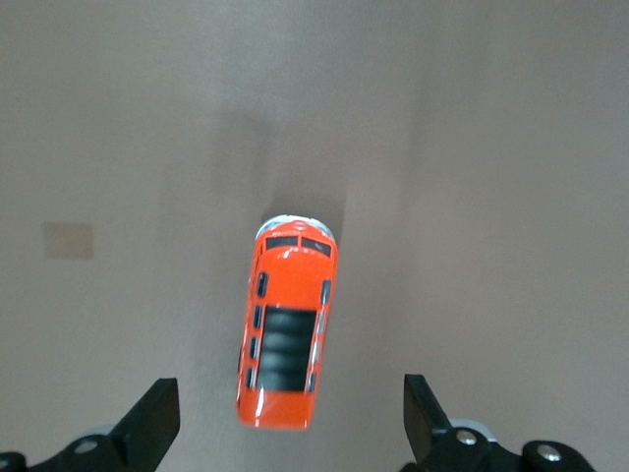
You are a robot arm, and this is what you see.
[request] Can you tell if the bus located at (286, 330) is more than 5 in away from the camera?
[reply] yep
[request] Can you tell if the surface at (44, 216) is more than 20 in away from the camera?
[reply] nope
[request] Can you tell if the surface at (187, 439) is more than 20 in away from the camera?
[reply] nope
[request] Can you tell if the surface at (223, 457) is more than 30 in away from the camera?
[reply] nope
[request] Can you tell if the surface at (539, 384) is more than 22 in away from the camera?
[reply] nope
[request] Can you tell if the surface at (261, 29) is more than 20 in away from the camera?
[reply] nope
